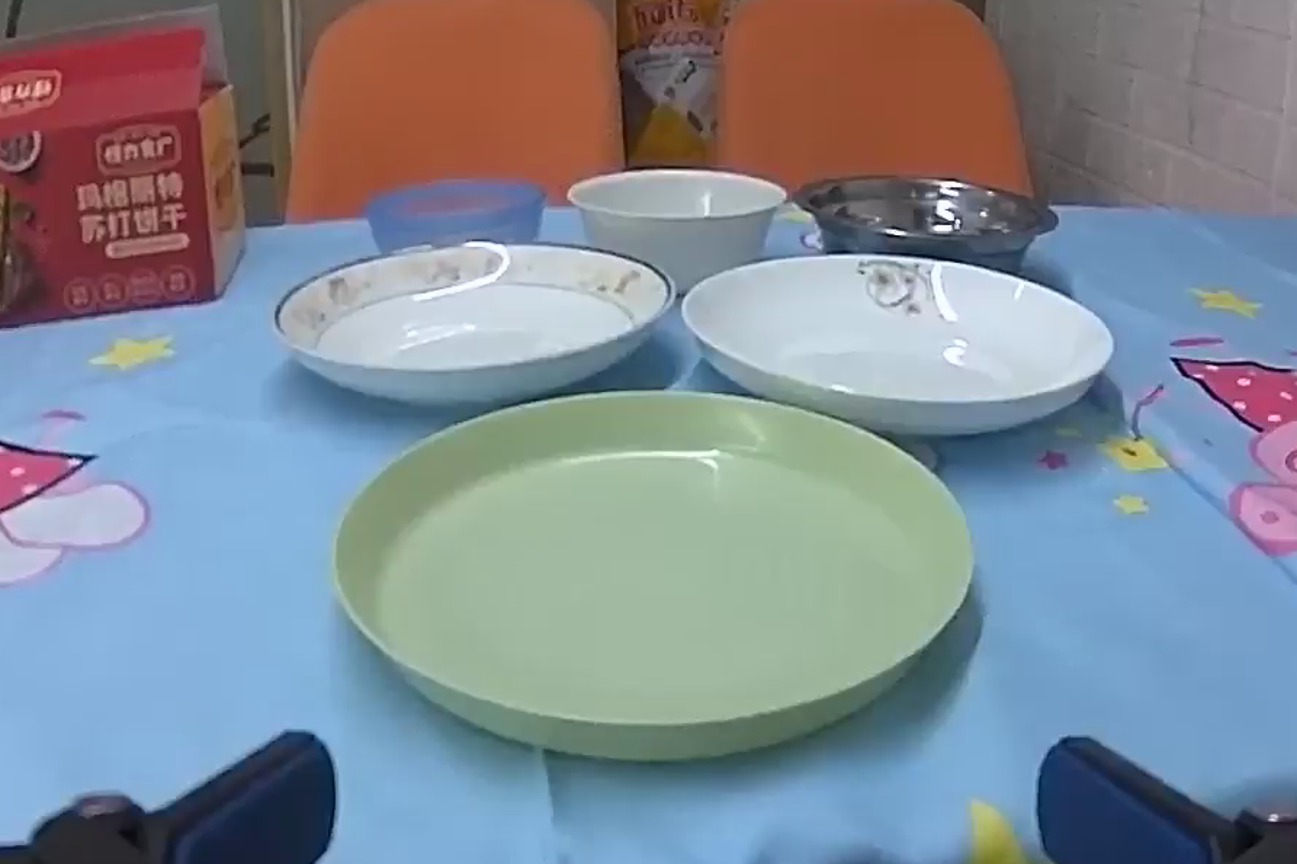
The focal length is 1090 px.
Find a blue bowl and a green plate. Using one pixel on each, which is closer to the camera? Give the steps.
Blue bowl: at (392, 219), depth ≈ 53.9 cm
Green plate: at (603, 572), depth ≈ 31.8 cm
Compare the depths: 31.8 < 53.9
Closer: green plate
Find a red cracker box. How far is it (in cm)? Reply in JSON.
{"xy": [29, 180], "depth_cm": 49.1}
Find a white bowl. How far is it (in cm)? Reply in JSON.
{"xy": [925, 350], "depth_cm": 48.9}
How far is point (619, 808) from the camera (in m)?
0.233
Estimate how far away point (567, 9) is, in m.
1.067
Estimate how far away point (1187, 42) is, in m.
1.046
